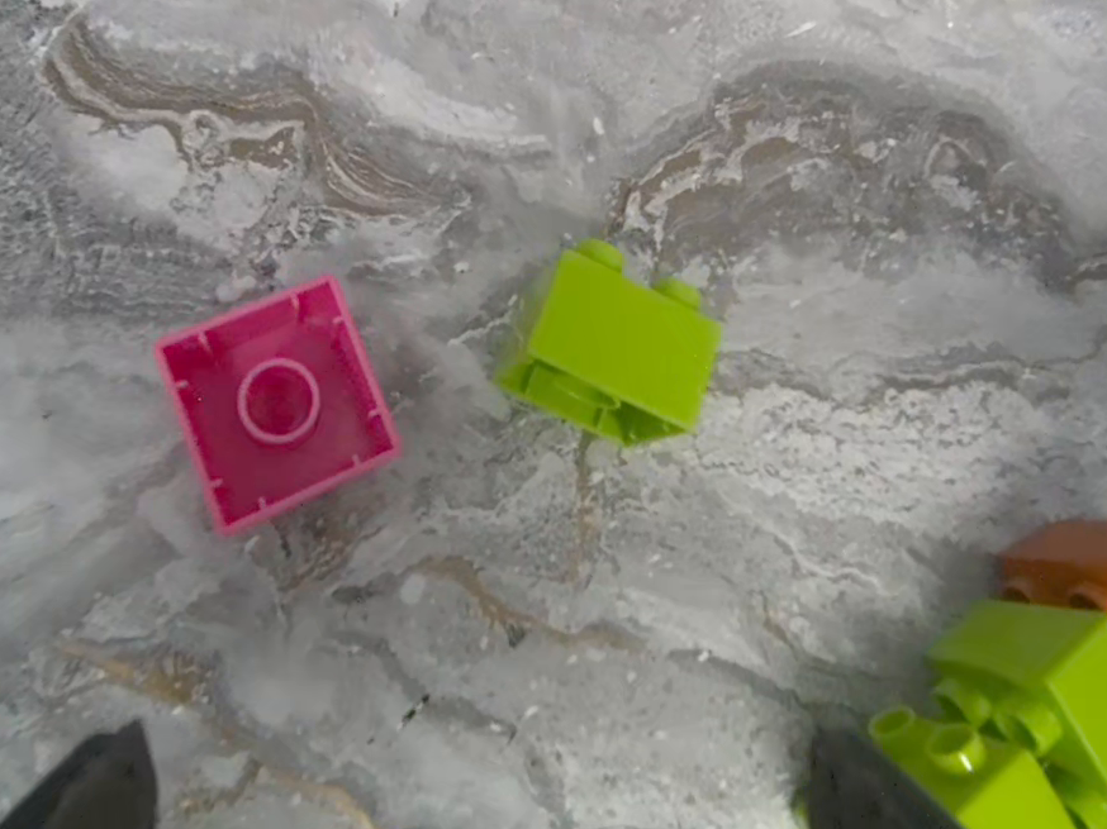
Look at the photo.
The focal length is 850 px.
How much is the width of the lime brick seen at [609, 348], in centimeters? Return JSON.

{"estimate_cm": 3.4}

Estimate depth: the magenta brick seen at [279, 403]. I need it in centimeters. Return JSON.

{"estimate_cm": 14.6}

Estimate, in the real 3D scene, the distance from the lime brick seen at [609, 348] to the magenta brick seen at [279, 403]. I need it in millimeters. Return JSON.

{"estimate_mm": 57}

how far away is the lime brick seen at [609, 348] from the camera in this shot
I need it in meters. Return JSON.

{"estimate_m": 0.145}

